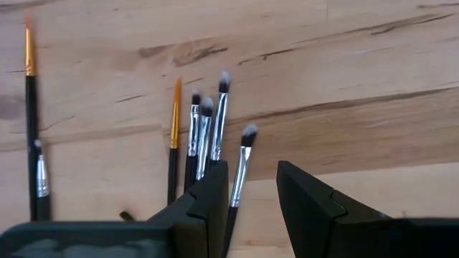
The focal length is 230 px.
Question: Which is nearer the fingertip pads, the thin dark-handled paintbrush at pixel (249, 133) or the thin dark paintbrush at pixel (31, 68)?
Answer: thin dark-handled paintbrush

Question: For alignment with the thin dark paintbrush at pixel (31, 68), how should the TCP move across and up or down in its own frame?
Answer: left by 13.3 cm and up by 4.1 cm

